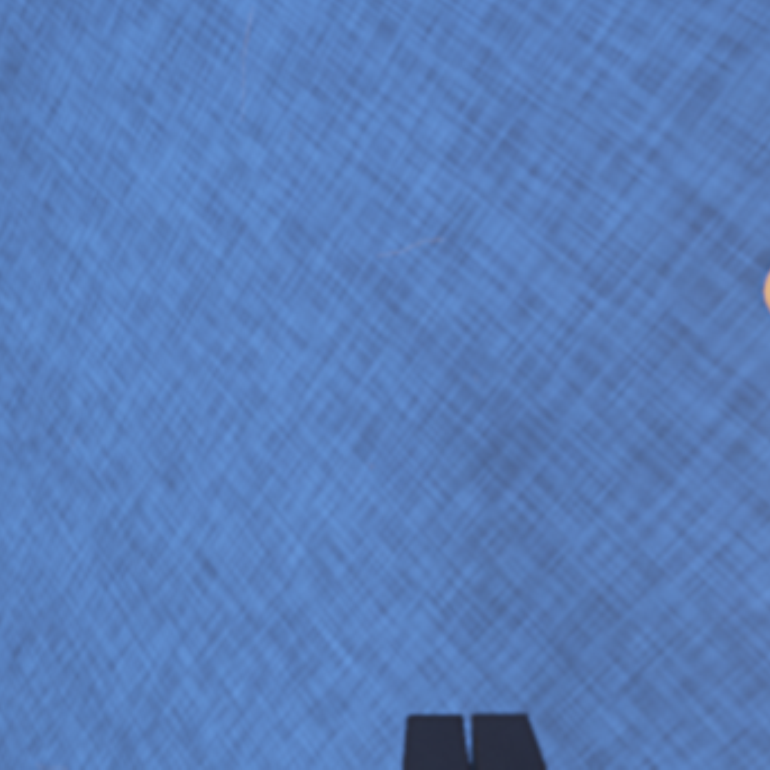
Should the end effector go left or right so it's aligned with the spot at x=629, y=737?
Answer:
Right
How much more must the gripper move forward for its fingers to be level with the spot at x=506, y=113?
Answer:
Around 12.6 cm
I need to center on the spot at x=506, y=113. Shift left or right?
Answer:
Right
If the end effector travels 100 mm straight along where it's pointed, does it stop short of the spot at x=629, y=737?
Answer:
No
